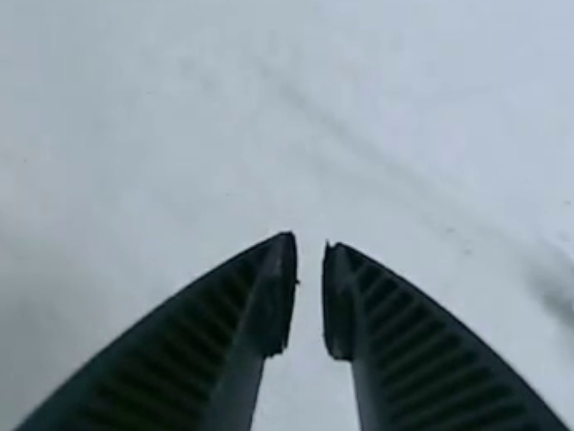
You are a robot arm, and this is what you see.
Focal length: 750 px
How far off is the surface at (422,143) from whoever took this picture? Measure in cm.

24.7 centimetres

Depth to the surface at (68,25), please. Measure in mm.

254 millimetres

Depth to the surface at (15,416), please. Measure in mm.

215 millimetres

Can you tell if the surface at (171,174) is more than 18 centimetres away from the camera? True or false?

true

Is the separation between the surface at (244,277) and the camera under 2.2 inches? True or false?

false

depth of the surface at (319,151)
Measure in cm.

24.4 centimetres

